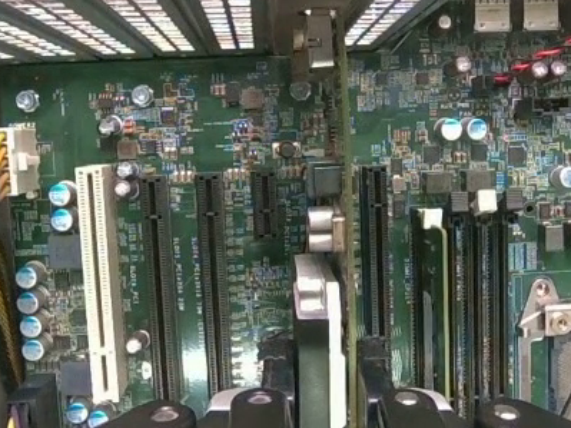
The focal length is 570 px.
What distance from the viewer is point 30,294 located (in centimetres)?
21.0

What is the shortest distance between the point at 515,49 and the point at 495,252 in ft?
0.26

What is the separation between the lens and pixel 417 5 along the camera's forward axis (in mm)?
139

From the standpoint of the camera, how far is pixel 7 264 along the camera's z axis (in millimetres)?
208

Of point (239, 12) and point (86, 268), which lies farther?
point (86, 268)

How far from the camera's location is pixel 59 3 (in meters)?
0.12

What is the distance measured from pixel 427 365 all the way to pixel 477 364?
0.069ft

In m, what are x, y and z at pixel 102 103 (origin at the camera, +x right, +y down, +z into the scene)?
(-0.068, -0.041, 0.208)

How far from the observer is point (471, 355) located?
0.733ft

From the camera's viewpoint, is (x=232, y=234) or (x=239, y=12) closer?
(x=239, y=12)

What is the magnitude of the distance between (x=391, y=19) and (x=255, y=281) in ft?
0.36

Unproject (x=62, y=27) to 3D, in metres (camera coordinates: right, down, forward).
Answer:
(-0.059, -0.049, 0.147)

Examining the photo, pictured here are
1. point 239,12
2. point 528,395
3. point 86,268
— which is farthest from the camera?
point 528,395

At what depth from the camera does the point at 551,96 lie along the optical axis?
0.21 meters

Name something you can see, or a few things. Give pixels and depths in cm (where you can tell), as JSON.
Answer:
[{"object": "gpu", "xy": [322, 319]}, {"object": "green motherboard", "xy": [201, 118], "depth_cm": 21.0}]

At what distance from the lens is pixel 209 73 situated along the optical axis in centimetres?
20.8

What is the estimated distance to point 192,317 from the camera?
0.22m

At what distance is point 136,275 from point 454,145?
0.13 meters
